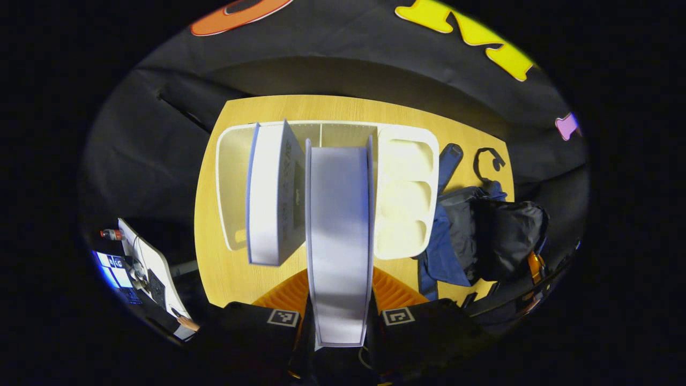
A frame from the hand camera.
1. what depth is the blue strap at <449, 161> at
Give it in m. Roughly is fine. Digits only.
0.43
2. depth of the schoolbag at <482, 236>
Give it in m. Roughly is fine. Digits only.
0.36
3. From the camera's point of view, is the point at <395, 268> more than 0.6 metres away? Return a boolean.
false
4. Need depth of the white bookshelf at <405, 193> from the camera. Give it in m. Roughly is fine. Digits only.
0.25
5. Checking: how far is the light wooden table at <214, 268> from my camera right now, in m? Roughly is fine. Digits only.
0.33
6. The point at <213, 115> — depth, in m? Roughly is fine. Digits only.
0.47
